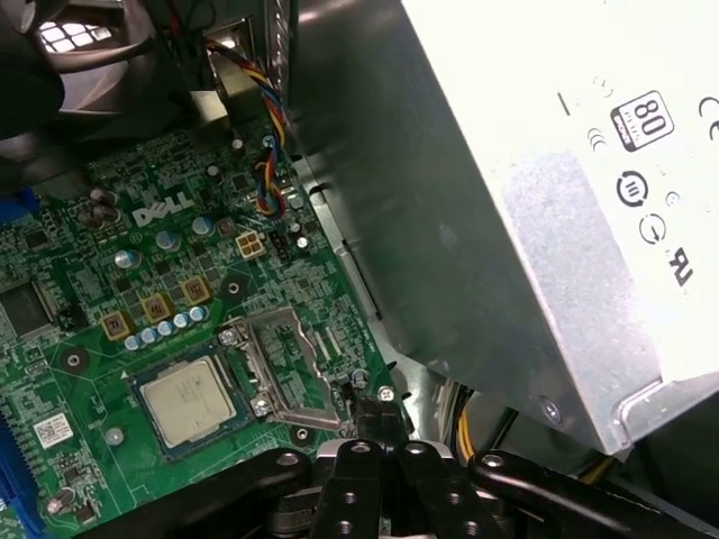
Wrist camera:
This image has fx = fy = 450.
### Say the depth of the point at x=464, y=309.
The point at x=464, y=309 is at a depth of 11.2cm.

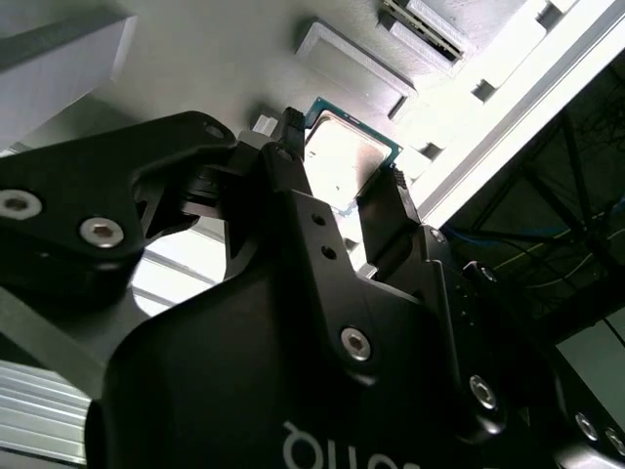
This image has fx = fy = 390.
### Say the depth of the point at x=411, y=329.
The point at x=411, y=329 is at a depth of 8.8cm.

